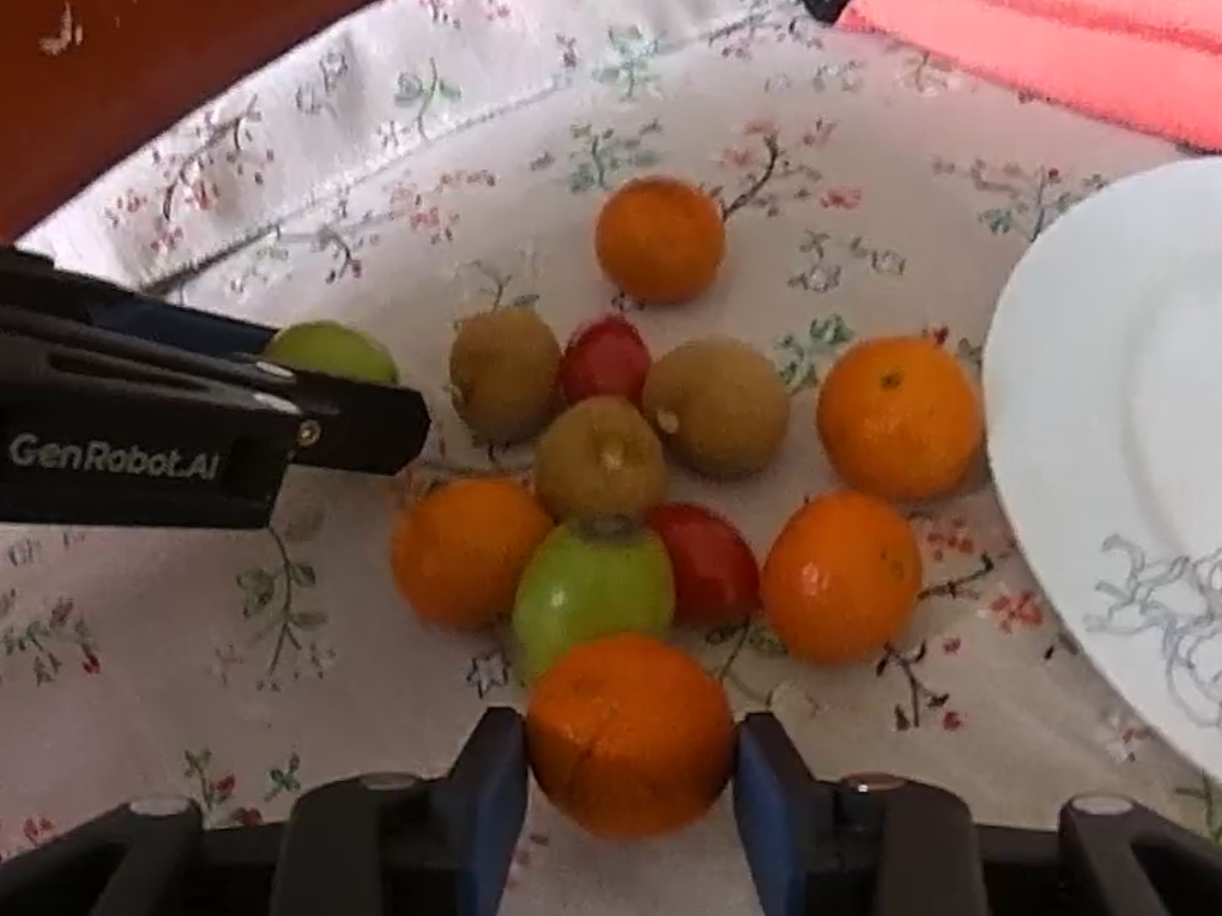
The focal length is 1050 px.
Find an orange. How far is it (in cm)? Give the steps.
Pixel: (626, 720)
Endpoints: (630, 634), (630, 837)
Apparent span = 837 - 634 = 203 px
True span ≈ 2.7 cm
Distance = focal length * true span / apparent span = 1050 * 2.7 / 203 = 14.0 cm
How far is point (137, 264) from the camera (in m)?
0.301
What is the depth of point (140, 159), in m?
0.309
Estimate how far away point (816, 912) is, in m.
0.093
